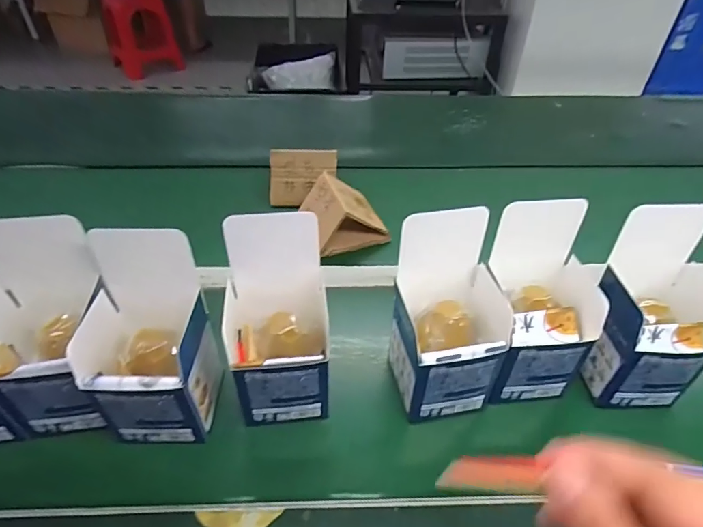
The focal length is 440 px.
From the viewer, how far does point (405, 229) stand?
38.0 centimetres

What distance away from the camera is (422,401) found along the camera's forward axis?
410 mm

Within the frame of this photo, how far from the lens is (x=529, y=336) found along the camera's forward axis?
1.367 feet

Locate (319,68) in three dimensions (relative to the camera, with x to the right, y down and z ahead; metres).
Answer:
(-0.176, -1.078, 2.450)

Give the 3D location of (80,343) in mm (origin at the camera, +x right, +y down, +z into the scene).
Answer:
(-219, 64, 359)

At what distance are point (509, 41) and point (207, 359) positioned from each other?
206.6 centimetres

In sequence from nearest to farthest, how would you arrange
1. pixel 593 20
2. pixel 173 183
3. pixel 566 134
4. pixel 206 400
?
pixel 206 400
pixel 566 134
pixel 173 183
pixel 593 20

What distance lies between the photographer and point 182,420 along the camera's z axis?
1.258 feet

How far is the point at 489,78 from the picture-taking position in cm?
209.3

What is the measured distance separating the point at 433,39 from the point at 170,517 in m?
2.11

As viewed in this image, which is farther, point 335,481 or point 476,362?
point 335,481

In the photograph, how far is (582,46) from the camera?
197.2 centimetres

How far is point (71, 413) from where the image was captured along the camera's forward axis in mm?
408

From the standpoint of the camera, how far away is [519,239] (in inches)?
16.52

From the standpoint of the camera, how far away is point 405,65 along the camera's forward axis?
210.5 centimetres

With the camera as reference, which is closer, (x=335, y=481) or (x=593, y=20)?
(x=335, y=481)

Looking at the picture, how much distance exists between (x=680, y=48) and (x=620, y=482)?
2.44 metres

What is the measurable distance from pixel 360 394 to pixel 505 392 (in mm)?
145

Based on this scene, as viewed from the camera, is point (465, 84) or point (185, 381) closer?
point (185, 381)

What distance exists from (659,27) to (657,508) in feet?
7.82

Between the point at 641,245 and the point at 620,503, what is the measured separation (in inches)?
11.71

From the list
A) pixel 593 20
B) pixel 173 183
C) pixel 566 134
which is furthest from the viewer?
pixel 593 20

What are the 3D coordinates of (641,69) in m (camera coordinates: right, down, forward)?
(1.325, -0.883, 2.020)
